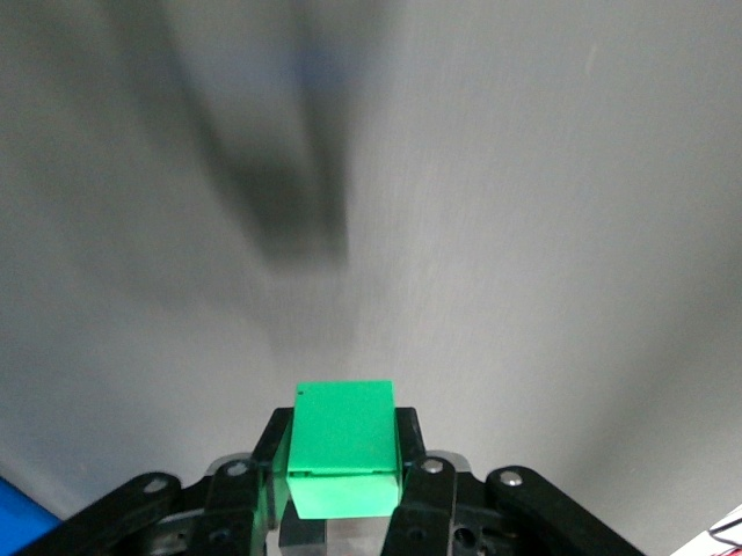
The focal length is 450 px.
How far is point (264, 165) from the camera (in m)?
0.17
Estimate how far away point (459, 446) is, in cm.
32.1
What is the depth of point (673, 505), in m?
0.43
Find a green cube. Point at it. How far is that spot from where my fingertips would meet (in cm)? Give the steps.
Where the fingertips would meet: pixel (346, 452), depth ≈ 16.4 cm
Green cube: pixel (343, 456), depth ≈ 13.6 cm
Ahead = object depth − fingertip depth = 13.6 − 16.4 = -2.8 cm
Right of the fingertips ≈ 0.1 cm
Down from the fingertips ≈ -1.0 cm
Straight-line distance = √(ahead² + right² + down²) = √((-2.8)² + 0.1² + (-1.0)²) = 3.0 cm
